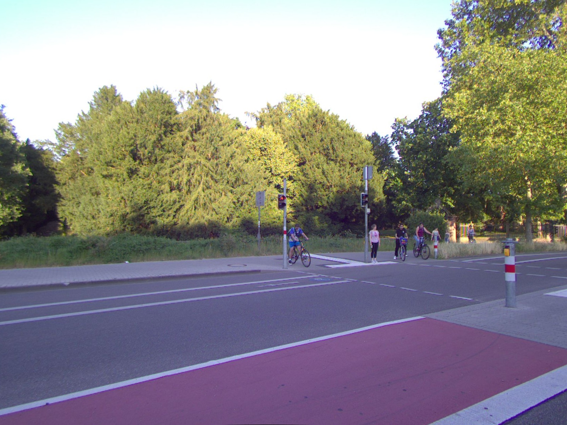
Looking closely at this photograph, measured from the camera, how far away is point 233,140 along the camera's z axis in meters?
38.7

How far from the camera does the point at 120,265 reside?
508 inches

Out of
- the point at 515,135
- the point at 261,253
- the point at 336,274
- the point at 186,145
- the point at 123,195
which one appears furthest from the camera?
the point at 186,145

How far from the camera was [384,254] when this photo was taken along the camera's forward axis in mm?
18998

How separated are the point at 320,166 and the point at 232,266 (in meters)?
28.1

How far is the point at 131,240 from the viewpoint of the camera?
15.7 m

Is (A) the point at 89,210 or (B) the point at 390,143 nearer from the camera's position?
(A) the point at 89,210

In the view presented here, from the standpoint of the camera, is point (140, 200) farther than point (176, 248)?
Yes

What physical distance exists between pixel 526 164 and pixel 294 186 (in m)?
21.8

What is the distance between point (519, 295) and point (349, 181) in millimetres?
31253

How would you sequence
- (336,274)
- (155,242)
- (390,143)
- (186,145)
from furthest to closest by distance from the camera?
1. (390,143)
2. (186,145)
3. (155,242)
4. (336,274)

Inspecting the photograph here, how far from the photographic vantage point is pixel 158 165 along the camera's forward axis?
35.2m

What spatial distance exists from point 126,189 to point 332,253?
64.8 feet

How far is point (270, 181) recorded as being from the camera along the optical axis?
35478mm

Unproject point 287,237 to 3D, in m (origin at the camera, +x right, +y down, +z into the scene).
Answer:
(0.14, 1.04, 15.14)

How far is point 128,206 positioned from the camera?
3008 cm

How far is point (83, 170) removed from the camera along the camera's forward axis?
40.1 meters

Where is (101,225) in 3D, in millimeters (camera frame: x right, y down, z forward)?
(-16858, 1144, 31678)

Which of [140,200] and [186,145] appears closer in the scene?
[140,200]

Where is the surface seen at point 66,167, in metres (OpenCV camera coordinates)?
(-24.62, -4.92, 38.66)

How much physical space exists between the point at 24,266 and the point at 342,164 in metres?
32.5

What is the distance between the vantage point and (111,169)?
31681 mm

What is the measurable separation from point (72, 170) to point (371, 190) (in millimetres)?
34558
